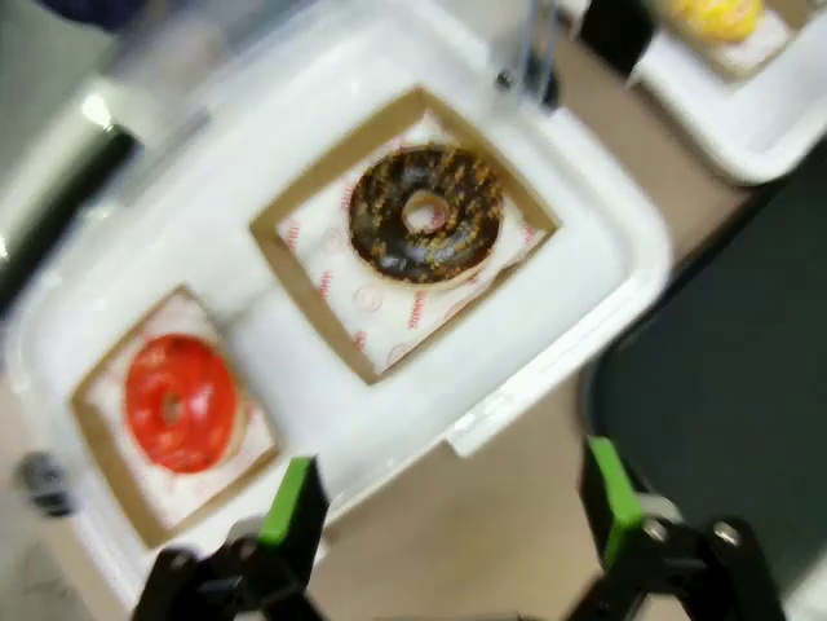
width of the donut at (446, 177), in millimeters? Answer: About 90 mm, judging by the image.
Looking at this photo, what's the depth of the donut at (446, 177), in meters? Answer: 0.265 m.
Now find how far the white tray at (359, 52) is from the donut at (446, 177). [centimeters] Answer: Straight line: 14.8 cm.
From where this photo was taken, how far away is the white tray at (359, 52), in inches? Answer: 12.6 in, roughly.
